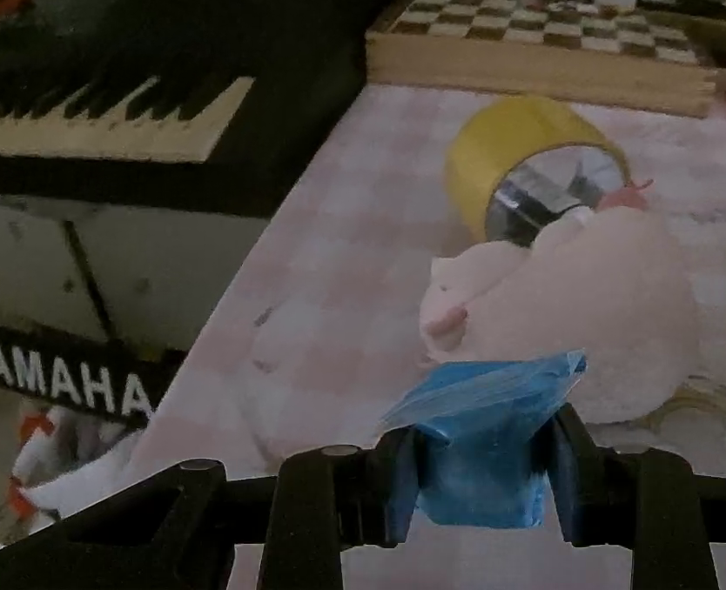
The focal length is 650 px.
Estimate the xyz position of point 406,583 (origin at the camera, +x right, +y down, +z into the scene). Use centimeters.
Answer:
(1.2, 9.9, 20.8)

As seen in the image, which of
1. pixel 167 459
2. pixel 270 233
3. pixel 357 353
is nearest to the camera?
pixel 167 459

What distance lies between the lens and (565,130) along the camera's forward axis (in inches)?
11.00

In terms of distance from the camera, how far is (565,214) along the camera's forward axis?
0.791ft

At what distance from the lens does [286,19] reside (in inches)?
21.01

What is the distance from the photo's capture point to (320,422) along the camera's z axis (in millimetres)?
266

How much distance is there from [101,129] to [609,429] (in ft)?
1.375

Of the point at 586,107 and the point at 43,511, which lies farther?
the point at 43,511

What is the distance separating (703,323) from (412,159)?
21.8 cm

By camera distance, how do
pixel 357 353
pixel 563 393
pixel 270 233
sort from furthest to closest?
pixel 270 233, pixel 357 353, pixel 563 393

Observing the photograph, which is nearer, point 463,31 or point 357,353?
point 357,353

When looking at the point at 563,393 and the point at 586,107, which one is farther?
the point at 586,107

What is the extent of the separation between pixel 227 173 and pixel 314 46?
0.494 ft

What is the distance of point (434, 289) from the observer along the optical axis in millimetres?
252

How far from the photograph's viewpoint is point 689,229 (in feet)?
1.132

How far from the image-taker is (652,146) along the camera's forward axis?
42.2 cm

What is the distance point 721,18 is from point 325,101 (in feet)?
1.362

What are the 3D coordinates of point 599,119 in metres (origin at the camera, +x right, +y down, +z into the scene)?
(0.175, -0.133, 0.456)

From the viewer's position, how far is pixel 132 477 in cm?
25.0

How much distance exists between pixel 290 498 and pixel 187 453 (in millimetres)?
183

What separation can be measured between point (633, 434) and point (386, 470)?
0.178 metres

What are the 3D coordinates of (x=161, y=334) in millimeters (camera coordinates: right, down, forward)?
(-375, 74, 1167)

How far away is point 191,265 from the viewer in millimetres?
1030
